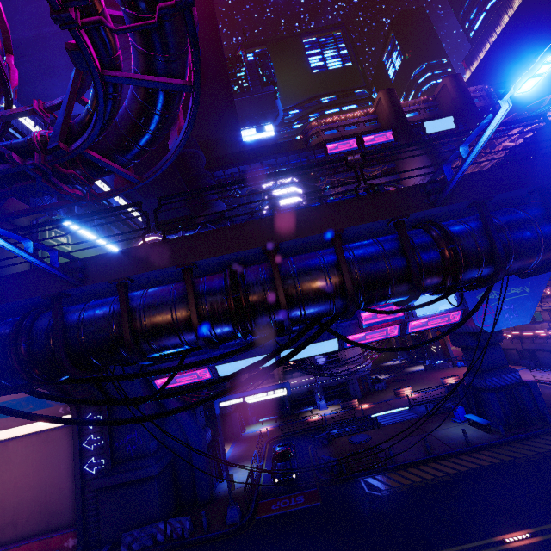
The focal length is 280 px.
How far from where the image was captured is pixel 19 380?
6.43 metres

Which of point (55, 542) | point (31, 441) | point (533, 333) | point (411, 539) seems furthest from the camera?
point (533, 333)

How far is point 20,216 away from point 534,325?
157 ft

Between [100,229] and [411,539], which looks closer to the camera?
[411,539]

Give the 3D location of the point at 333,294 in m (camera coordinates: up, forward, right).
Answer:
(-0.44, 6.31, 1.33)

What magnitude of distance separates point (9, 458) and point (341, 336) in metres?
26.1

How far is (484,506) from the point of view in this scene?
14031 millimetres

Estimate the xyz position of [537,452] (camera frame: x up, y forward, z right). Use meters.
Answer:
(-11.26, 17.53, 16.68)

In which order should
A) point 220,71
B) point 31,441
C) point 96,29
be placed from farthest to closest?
point 220,71 → point 31,441 → point 96,29

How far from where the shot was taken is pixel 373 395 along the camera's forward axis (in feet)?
128

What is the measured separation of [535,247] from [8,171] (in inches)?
558

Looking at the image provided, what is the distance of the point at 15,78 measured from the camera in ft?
29.6

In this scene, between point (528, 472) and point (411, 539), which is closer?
point (411, 539)

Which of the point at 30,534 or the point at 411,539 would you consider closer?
the point at 411,539

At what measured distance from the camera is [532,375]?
30.7 meters

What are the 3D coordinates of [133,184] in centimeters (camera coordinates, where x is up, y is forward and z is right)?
(326, 989, -512)

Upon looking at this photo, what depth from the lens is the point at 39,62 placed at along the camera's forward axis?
2322 centimetres

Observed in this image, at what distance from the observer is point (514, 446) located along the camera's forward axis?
18797mm

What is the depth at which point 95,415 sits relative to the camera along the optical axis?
64.6 ft

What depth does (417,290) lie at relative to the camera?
20.3 feet

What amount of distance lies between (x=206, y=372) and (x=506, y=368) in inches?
960

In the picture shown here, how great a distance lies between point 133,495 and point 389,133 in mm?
67729

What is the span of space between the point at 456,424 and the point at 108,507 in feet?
89.5
